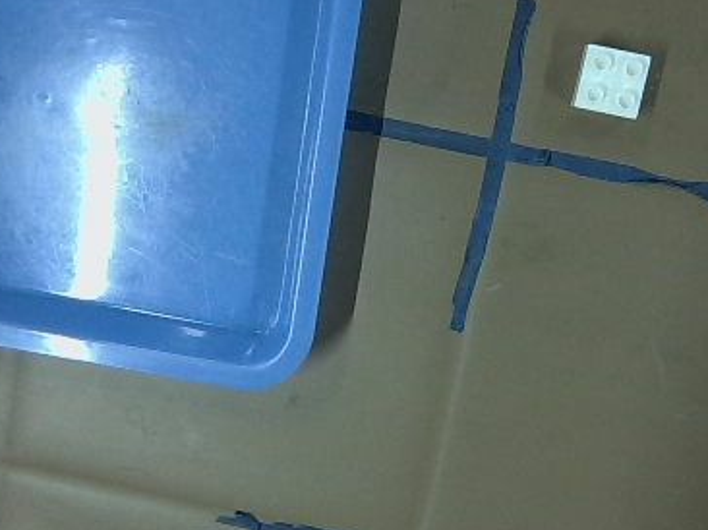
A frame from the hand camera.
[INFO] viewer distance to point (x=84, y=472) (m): 0.542
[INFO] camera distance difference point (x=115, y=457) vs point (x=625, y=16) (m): 0.097
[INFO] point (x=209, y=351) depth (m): 0.491
